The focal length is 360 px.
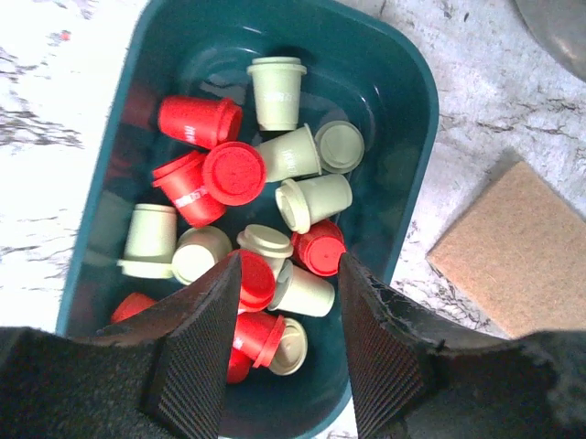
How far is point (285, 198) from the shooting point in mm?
227

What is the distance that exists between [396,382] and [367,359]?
0.026 meters

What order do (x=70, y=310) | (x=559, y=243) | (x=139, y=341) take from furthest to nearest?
(x=559, y=243) → (x=70, y=310) → (x=139, y=341)

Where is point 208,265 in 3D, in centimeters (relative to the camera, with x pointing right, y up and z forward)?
(-5.0, -2.5, 20.6)

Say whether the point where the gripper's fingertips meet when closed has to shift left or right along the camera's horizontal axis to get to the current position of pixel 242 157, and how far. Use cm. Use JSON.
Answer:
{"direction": "left", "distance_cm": 2.4}

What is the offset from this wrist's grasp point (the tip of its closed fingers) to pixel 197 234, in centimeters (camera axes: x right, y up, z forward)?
(-5.4, 1.0, 7.3)

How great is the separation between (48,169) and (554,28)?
0.344 metres

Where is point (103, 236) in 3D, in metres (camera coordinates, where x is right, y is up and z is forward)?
(-0.104, -0.008, 0.194)

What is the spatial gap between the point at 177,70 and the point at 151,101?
3.3 centimetres

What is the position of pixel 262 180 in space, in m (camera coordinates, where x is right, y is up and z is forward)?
(-0.019, 0.024, 0.209)

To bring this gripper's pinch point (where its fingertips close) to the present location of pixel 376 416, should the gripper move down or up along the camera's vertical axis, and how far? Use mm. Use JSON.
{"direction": "down", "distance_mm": 27}

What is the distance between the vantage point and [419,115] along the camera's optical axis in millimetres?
203

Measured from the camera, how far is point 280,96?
21.8cm

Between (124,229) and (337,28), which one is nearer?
(337,28)

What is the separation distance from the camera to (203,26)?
209mm

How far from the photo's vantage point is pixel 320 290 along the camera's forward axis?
23.8 cm

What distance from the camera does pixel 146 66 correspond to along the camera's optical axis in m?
0.185

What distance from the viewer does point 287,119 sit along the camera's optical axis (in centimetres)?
22.5

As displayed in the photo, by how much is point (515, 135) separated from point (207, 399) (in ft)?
0.950

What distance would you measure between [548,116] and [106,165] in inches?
12.32

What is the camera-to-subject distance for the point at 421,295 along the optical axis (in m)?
0.278

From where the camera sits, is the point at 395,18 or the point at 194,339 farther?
the point at 395,18

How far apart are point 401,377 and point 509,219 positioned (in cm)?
24.8

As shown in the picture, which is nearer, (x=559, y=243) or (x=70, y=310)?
(x=70, y=310)

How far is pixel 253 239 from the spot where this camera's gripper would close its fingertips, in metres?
0.076

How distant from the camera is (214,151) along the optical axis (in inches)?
8.13

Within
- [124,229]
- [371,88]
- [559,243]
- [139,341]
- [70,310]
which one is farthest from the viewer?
[559,243]
